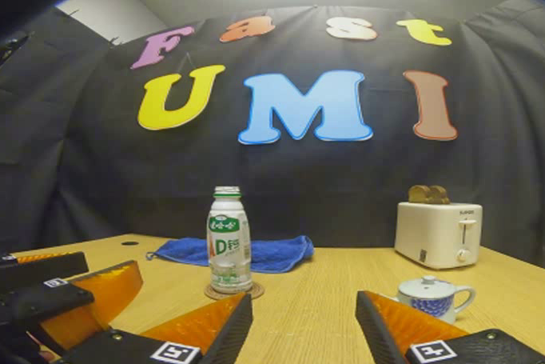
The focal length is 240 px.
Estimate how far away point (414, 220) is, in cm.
50.3
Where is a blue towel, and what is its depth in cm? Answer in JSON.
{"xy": [277, 254], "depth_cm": 55.5}
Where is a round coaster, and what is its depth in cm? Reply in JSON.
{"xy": [256, 288], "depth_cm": 39.9}
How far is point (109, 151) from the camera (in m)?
0.67
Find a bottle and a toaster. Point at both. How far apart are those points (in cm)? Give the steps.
Bottle: pixel (228, 234), depth ≈ 33.1 cm
Toaster: pixel (437, 238), depth ≈ 43.8 cm
Gap across the image ≈ 40.2 cm
Depth gap = 43.8 − 33.1 = 10.7 cm
Straight-line distance = √(gap across the image² + depth gap²) = √(40.2² + 10.7²) = 41.6 cm
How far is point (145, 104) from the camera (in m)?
0.68
